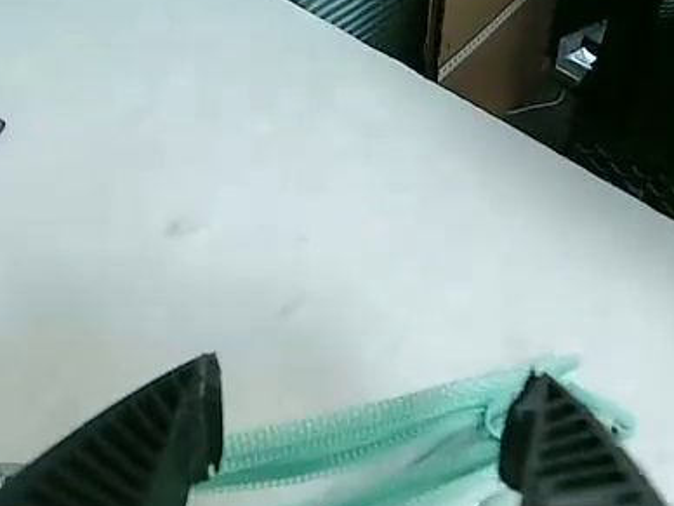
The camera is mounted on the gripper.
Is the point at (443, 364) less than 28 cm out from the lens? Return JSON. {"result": false}
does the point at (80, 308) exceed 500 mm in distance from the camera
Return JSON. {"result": false}
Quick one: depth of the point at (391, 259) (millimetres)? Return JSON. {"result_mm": 439}
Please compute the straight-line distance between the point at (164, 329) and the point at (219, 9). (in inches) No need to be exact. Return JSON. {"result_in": 11}
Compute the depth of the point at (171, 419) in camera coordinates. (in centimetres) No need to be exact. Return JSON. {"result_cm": 11}
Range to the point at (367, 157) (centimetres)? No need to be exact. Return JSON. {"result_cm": 49}
